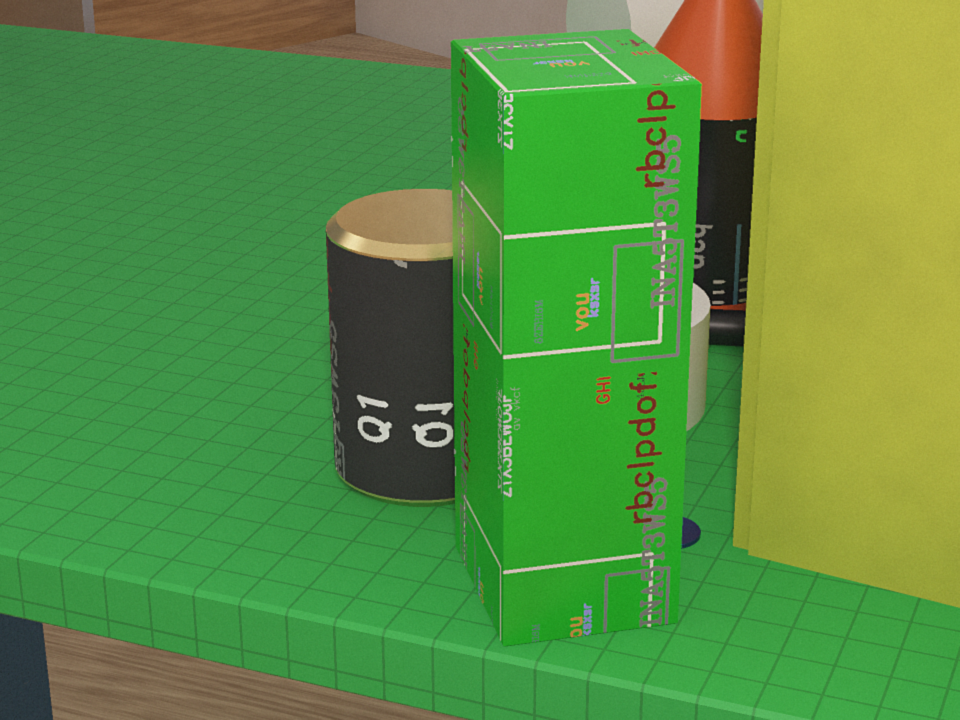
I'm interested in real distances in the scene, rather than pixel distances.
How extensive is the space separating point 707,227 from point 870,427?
0.778 feet

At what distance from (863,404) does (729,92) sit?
23.9cm

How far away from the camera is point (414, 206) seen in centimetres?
74.2

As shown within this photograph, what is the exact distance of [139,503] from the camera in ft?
2.457

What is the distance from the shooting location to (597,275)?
1.979ft

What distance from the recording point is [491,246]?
0.608 metres

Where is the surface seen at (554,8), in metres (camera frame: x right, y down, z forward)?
(0.165, -0.780, 4.187)

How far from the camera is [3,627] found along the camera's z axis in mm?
1685

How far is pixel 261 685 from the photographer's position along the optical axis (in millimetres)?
2028

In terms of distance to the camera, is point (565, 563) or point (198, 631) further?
point (198, 631)

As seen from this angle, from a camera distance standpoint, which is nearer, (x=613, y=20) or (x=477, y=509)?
(x=477, y=509)

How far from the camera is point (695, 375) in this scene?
80.3 cm

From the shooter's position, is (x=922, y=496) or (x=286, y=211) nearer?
(x=922, y=496)

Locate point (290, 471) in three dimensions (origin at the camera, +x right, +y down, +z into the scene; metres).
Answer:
(-0.078, 0.046, 0.774)

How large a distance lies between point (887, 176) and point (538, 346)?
13.2cm

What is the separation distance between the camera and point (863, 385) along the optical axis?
66.1cm

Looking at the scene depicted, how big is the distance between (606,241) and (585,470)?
0.081m
